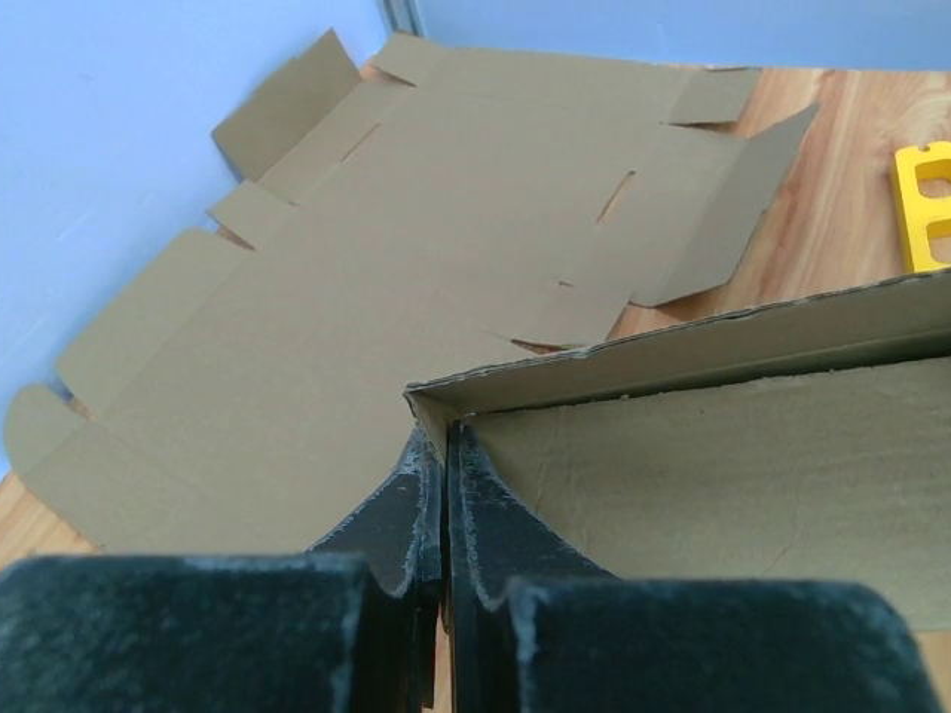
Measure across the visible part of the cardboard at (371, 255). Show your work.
Actual size ≈ 59.0 cm
Edge pixels: (23, 477), (666, 68)
Apparent size = sqrt((666 - 23)^2 + (477 - 68)^2) = 762 px
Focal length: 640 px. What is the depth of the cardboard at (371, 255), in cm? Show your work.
Distance = focal length * actual size / apparent size = 640 * 59.0 / 762 = 49.6 cm
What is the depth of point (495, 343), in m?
0.418
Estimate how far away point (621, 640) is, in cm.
3.2
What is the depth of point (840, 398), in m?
0.131
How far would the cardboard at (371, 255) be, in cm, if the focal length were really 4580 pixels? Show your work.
Distance = focal length * actual size / apparent size = 4580 * 59.0 / 762 = 354.6 cm
